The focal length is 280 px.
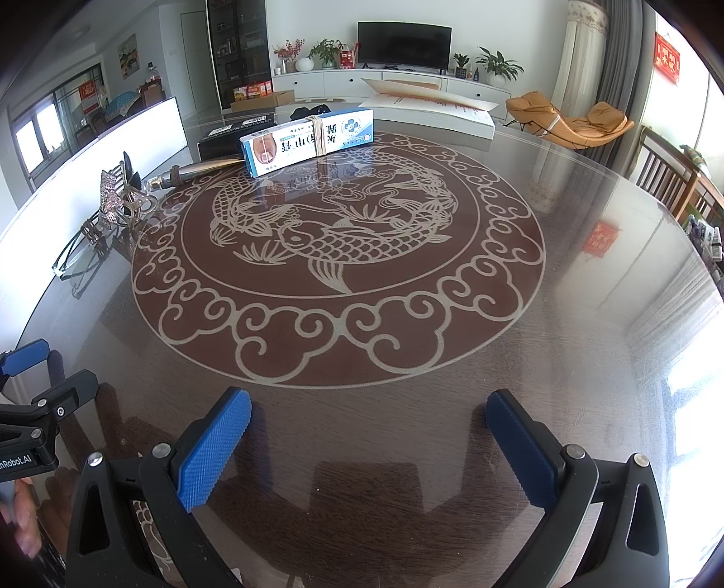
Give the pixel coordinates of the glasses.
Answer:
(79, 256)

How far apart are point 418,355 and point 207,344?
10.9 cm

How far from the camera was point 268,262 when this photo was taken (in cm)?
16.5

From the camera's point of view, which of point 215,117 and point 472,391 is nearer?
point 472,391

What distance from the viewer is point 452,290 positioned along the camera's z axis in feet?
0.498

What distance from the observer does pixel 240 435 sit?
0.313 ft

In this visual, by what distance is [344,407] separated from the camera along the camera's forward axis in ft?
0.374

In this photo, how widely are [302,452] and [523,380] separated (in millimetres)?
108

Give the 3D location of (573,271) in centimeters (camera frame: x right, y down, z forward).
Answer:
(15.4, -3.0, 16.5)

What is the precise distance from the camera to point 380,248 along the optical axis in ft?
0.561

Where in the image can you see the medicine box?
[308,140]

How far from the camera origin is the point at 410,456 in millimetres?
101

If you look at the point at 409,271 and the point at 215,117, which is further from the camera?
the point at 215,117

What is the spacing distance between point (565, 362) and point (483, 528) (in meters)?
0.096

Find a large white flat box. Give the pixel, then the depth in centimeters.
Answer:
[433, 117], 32.7 centimeters

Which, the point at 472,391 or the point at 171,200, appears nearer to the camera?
the point at 472,391

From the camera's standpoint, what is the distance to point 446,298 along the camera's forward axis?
14.8cm

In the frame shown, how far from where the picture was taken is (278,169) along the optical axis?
0.245m

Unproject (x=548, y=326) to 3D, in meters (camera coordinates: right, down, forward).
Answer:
(0.106, 0.009, 0.137)

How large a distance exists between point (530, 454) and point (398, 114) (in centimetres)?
43.0
